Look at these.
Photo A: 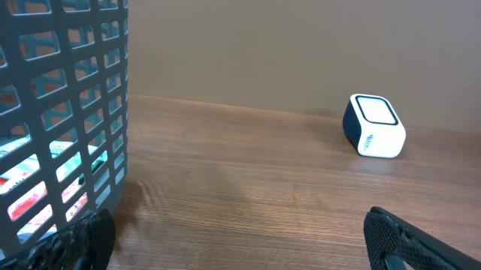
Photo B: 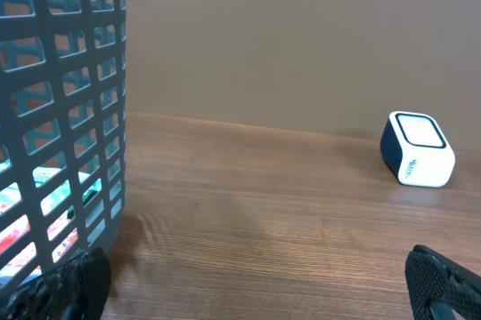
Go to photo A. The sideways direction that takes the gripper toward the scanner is right.
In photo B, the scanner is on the right.
